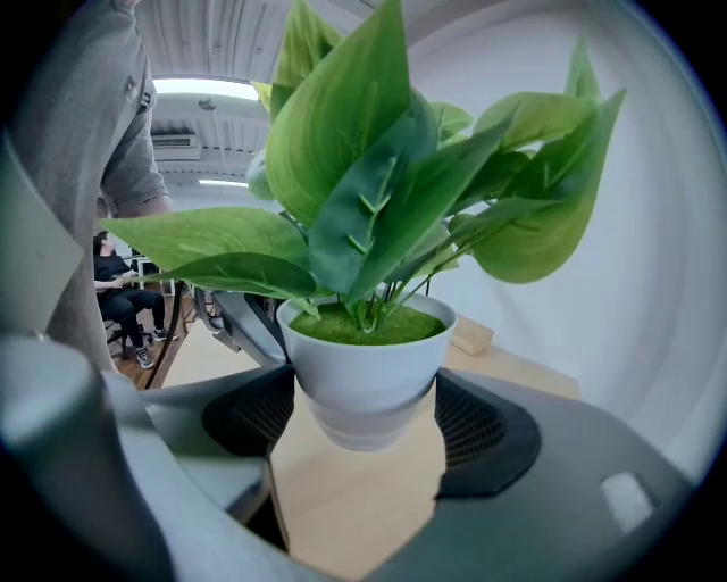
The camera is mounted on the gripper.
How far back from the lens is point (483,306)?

598 millimeters

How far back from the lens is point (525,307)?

468 millimeters

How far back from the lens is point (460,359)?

466 millimeters

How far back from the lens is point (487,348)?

517 millimeters

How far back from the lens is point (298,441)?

205 millimeters

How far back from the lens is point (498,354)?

488 millimeters

